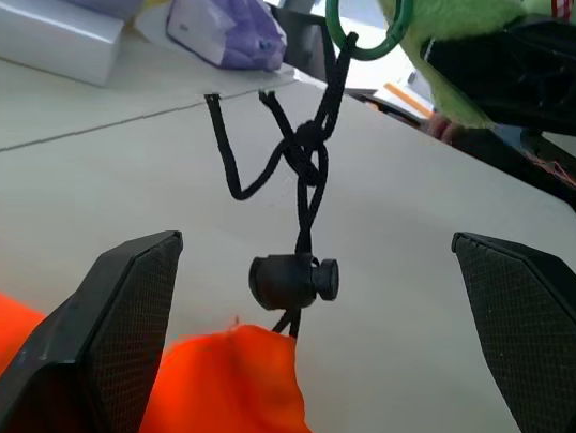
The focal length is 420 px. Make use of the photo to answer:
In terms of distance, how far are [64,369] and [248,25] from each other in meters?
0.49

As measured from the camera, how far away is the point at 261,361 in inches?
4.43

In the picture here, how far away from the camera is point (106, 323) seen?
0.06 metres

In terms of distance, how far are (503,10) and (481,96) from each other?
0.02m

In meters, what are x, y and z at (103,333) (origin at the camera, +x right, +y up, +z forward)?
(-0.027, -0.017, 0.060)

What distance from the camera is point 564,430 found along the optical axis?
0.06m

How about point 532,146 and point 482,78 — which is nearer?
point 482,78

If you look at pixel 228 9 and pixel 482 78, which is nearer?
pixel 482 78

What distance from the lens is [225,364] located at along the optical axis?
11.2 cm

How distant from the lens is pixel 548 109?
0.12 m

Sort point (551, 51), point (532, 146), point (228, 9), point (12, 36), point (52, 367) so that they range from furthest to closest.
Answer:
point (228, 9)
point (12, 36)
point (532, 146)
point (551, 51)
point (52, 367)

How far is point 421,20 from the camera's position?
0.11 metres

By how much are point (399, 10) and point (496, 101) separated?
0.04 meters

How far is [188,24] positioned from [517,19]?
1.441ft

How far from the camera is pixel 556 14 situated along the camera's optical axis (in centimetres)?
11.2

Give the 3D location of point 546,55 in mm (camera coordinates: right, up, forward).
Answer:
(67, 42, 110)

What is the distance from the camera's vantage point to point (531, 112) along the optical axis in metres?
0.12
